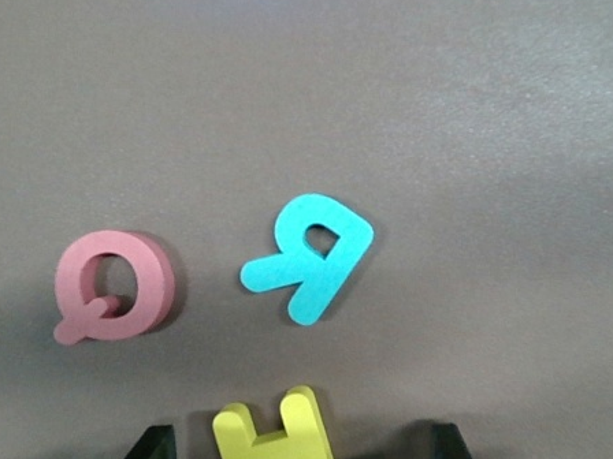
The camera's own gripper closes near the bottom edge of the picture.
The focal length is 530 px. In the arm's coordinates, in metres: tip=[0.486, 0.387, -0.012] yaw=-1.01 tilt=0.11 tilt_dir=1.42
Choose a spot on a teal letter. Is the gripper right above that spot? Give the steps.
Teal letter: pixel (308, 257)
Where the gripper would land: (303, 439)
Error right in the picture ≈ 0.004 m
Error up in the picture ≈ 0.058 m
Picture right, in the arm's axes = (cos(yaw), sin(yaw)) = (cos(-1.01), sin(-1.01)) = (0.532, -0.847)
Picture up, in the arm's axes = (-sin(yaw), cos(yaw)) = (0.847, 0.532)
Move = error right × picture right + error up × picture up = 0.004 × (0.532, -0.847) + 0.058 × (0.847, 0.532) = (0.051, 0.027) m
Goal = tip + move = (0.486, 0.387) + (0.051, 0.027) = (0.537, 0.414) m
Length of the move = √(0.051² + 0.027²) = 0.058 m
Lined up (within 0.02 m)? 0.058 ≥ 0.02, so no
